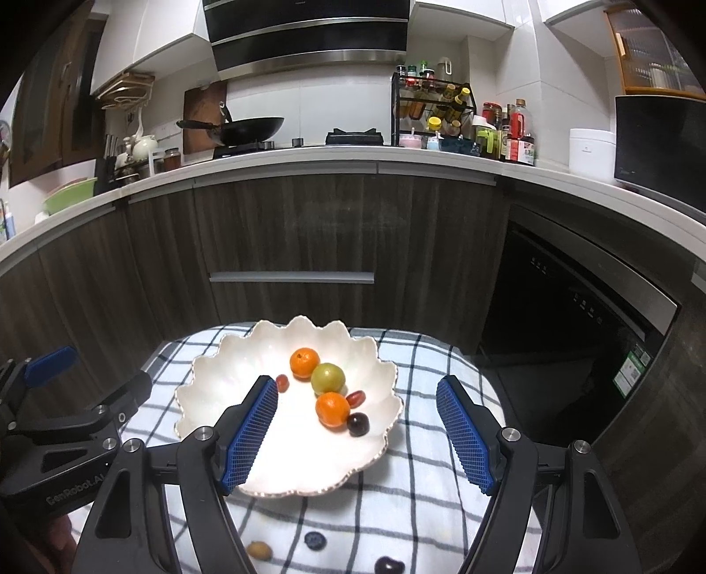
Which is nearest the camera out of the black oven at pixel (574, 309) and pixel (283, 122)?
The black oven at pixel (574, 309).

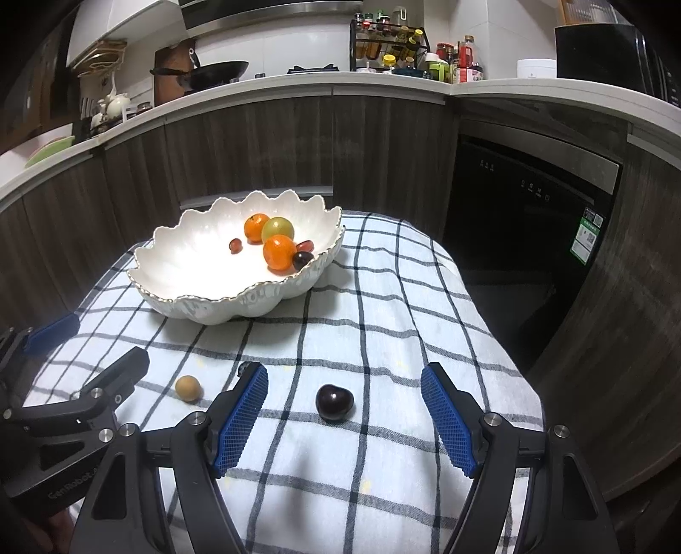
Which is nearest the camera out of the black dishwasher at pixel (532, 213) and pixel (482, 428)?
Pixel (482, 428).

